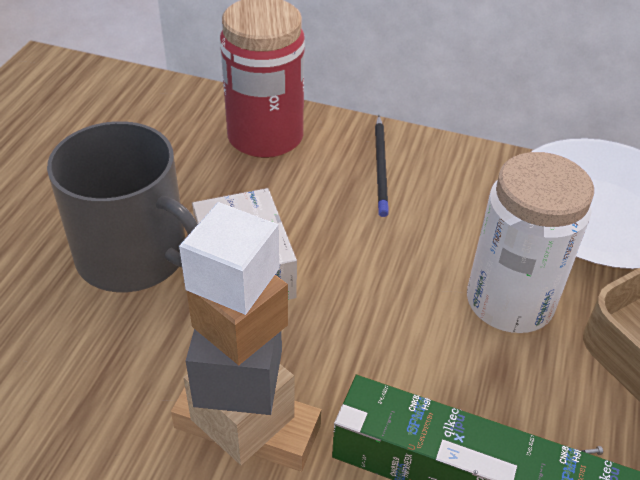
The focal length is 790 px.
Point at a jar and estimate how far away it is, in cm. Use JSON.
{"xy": [529, 240], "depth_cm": 52.2}
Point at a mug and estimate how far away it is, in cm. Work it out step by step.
Pixel: (125, 225)
Edges: (100, 123), (148, 287)
Apparent span = √((148 - 100)² + (287 - 123)²) = 171 px
Physical span ≈ 13.2 cm
Distance from the camera = focal length · physical span / apparent span = 790 · 13.2 / 171 = 61.0 cm
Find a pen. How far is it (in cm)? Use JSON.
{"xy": [381, 169], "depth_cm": 71.3}
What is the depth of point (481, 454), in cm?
47.6
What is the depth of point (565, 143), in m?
0.724
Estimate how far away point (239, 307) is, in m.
0.403
